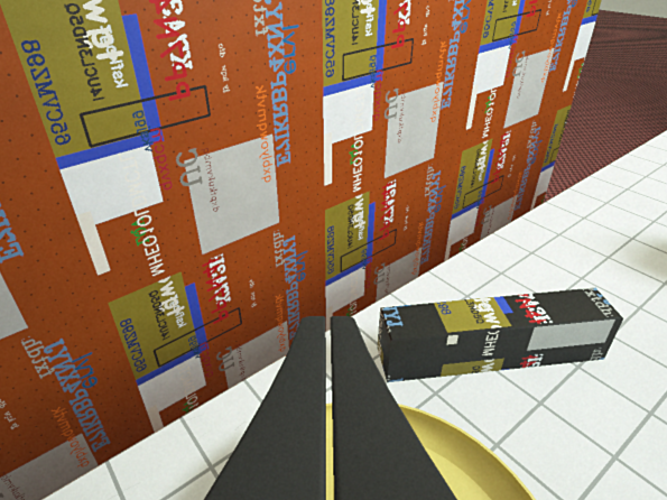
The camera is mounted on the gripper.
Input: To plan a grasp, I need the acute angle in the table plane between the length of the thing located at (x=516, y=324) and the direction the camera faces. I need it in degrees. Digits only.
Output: 82
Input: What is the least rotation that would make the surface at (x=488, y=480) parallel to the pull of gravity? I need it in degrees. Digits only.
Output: 64
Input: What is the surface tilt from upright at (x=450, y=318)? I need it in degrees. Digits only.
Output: 90
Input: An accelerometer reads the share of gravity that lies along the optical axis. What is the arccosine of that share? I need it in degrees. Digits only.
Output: 54
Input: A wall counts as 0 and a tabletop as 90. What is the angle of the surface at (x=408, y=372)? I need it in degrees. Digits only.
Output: 0
